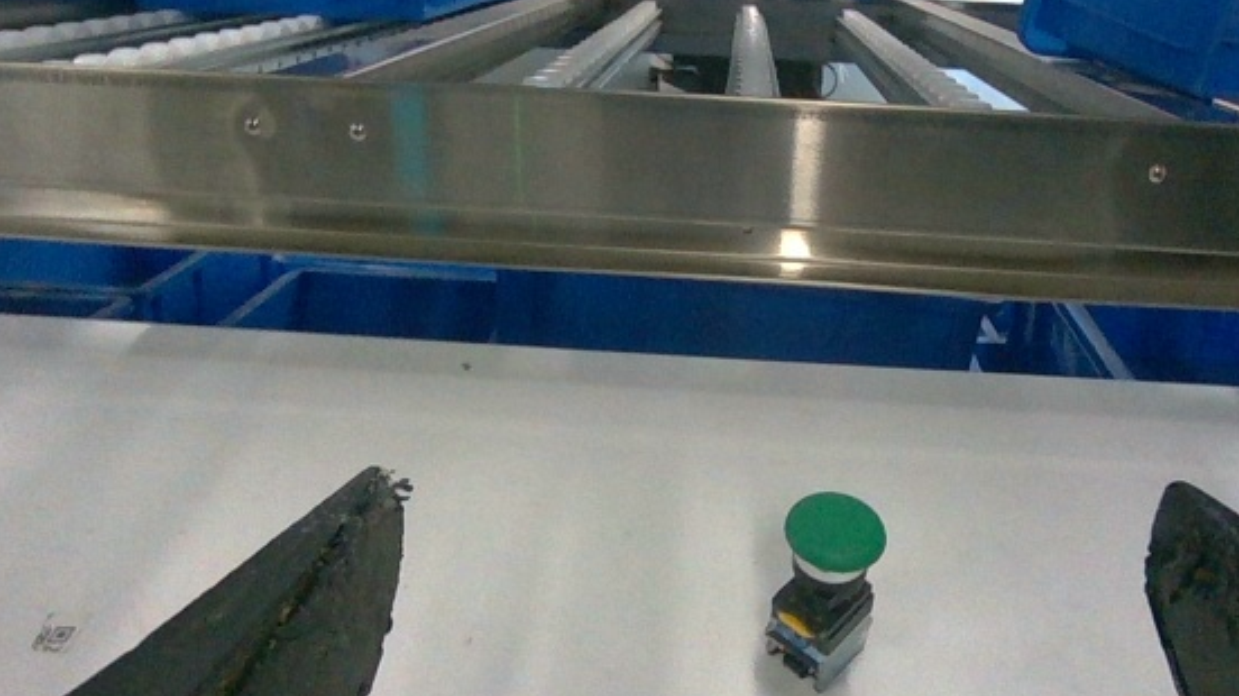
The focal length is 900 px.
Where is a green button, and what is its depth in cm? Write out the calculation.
Pixel: (827, 589)
Edges: (810, 677), (841, 495)
Apparent span = sqrt((841 - 810)^2 + (677 - 495)^2) = 185 px
Physical span ≈ 7.4 cm
Depth = focal length * physical span / apparent span = 900 * 7.4 / 185 = 36.0 cm
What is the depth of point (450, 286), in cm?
123.2
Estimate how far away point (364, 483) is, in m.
0.091
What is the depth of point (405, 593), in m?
0.399
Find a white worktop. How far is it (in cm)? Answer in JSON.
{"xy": [629, 506], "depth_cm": 45.0}
